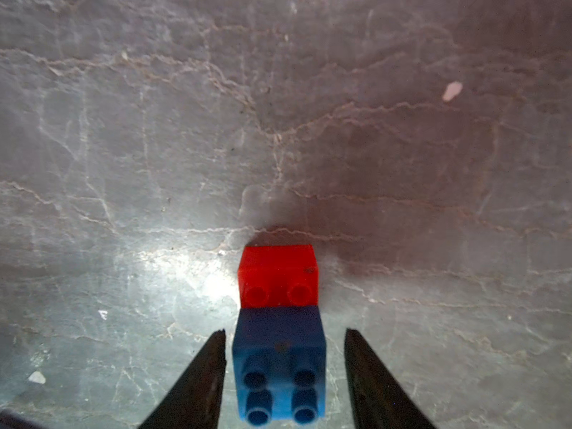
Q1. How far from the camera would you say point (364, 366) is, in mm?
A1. 82 mm

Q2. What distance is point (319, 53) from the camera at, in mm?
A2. 88 mm

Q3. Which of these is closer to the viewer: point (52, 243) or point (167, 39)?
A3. Point (167, 39)

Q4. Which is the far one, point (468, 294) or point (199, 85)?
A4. Point (468, 294)

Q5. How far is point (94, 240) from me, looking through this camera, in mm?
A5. 108 mm

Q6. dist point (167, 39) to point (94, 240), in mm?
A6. 86 mm

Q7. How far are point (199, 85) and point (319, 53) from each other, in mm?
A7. 46 mm

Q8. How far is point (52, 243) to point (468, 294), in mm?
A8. 199 mm

